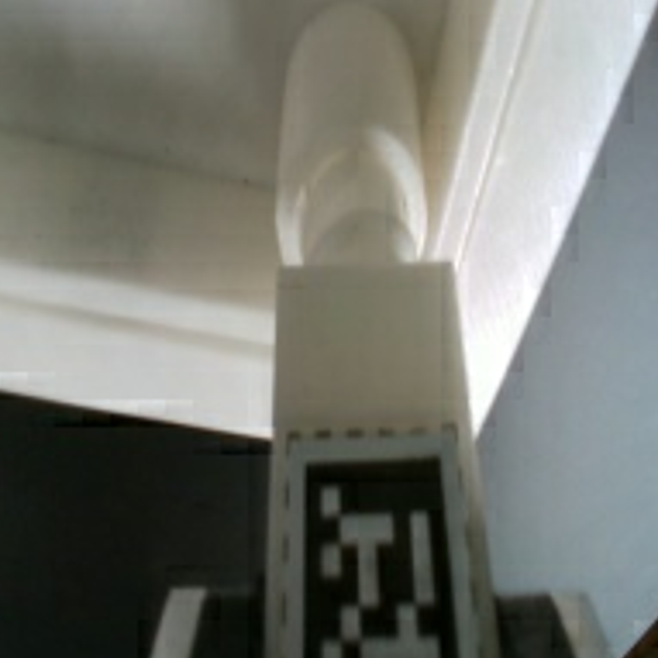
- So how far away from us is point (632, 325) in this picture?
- Approx. 17.9 centimetres.
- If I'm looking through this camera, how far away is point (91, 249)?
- Approx. 13.2 centimetres.
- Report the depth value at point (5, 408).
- Approx. 20.0 centimetres.
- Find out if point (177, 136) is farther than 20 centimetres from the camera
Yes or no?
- No.
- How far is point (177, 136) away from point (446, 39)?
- Approx. 7.0 centimetres.
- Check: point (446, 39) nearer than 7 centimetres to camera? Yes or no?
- No.
